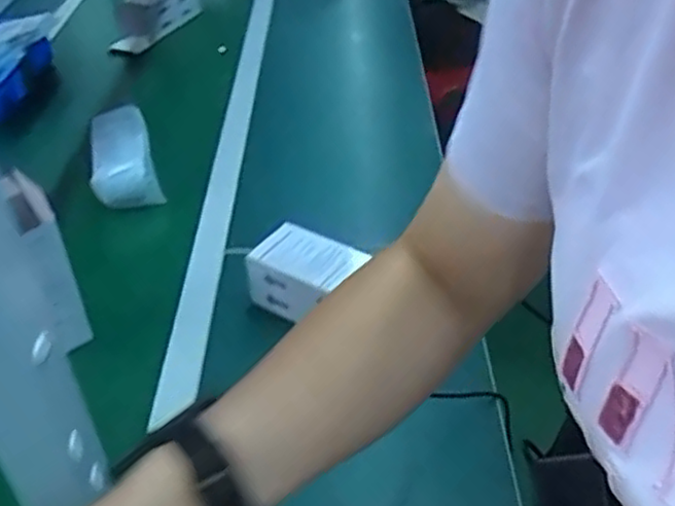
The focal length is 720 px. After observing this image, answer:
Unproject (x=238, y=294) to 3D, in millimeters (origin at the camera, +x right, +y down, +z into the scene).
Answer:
(-116, 49, 839)

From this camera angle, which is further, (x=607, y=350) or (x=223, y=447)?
(x=223, y=447)

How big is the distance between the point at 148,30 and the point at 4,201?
91.2 cm

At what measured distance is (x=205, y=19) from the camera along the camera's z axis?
1.606m

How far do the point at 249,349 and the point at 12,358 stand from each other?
0.235 metres

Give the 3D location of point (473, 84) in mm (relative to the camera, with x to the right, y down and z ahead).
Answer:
(71, -87, 371)

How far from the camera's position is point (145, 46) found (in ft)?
4.912

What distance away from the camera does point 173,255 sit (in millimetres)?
1126

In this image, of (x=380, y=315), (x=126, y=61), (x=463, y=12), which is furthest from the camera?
(x=463, y=12)

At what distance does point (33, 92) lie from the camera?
4.260 ft

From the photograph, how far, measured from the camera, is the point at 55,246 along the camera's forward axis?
72.0 cm

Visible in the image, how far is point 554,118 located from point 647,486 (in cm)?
14.7

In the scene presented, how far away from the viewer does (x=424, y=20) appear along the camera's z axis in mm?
1950

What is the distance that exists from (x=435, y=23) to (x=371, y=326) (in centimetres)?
171.4

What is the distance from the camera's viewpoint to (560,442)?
1.644 ft

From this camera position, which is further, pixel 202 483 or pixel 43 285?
pixel 43 285

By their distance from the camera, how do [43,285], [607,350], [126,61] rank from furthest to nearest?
[126,61], [43,285], [607,350]

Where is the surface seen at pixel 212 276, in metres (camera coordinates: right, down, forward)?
(-0.152, 0.028, 0.876)

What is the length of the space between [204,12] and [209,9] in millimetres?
22

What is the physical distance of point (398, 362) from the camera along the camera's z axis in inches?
16.01

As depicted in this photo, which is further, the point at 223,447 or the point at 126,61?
the point at 126,61

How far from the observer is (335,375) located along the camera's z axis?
39.8 cm

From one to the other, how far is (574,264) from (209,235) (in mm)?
706
